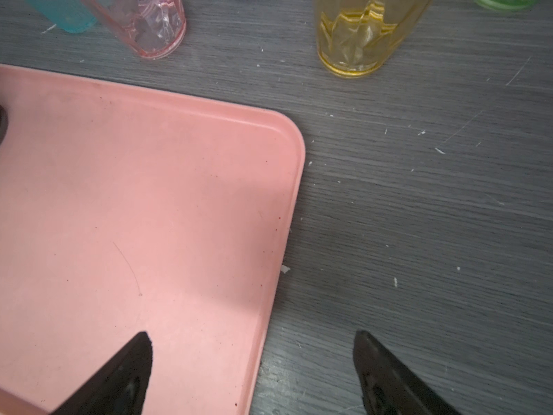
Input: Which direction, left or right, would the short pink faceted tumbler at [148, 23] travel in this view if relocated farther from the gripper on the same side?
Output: left
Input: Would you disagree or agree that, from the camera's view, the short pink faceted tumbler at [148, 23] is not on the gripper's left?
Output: disagree
